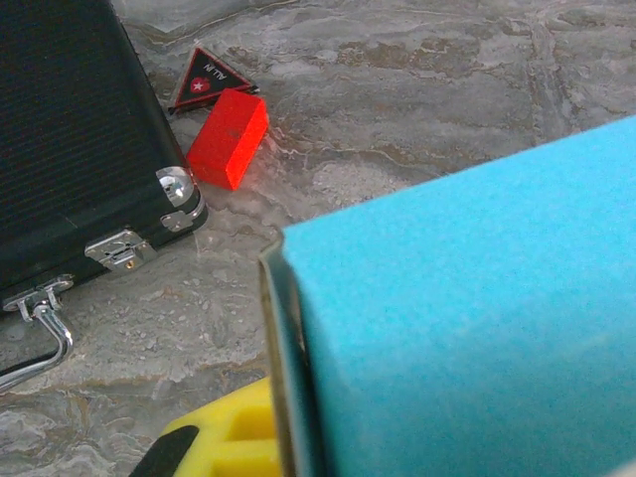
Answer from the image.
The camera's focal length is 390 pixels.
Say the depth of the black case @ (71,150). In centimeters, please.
It's 20.6 cm away.
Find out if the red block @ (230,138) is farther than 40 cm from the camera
no
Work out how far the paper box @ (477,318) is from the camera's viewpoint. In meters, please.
Roughly 0.060 m.
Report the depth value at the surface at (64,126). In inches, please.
The surface at (64,126) sits about 8.3 in away.
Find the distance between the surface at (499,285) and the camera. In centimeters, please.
That's 6.2 cm.
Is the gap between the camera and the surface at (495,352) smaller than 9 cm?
yes
